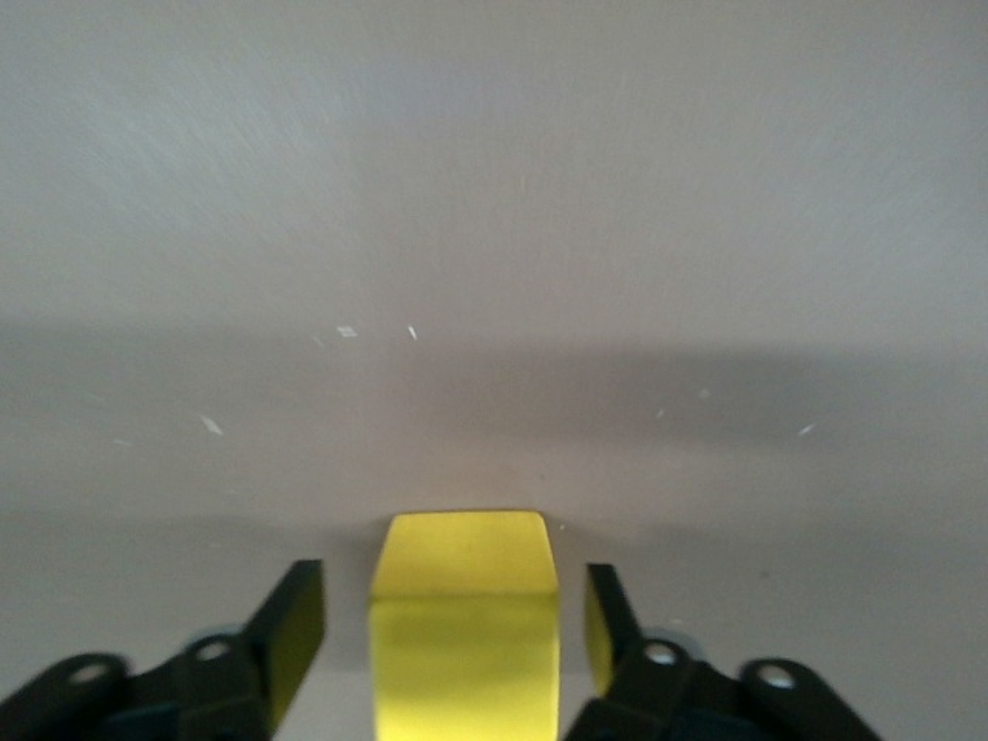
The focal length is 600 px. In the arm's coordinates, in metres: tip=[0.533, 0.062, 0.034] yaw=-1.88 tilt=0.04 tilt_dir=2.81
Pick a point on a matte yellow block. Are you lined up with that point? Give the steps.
Matte yellow block: pixel (465, 595)
Where the gripper would land: (458, 590)
Gap right in the picture ≈ 0.002 m
Gap up in the picture ≈ 0.006 m
Picture right, in the arm's axes = (cos(yaw), sin(yaw)) = (cos(-1.88), sin(-1.88)) = (-0.304, -0.953)
Picture up, in the arm's axes = (-sin(yaw), cos(yaw)) = (0.953, -0.304)
Move = gap right × picture right + gap up × picture up = 0.002 × (-0.304, -0.953) + 0.006 × (0.953, -0.304) = (0.005, -0.004) m
Target = tip + move = (0.533, 0.062) + (0.005, -0.004) = (0.538, 0.058) m
Length of the move = √(0.005² + (-0.004)²) = 0.006 m
Lined up (within 0.02 m)? 0.006 < 0.02, so yes
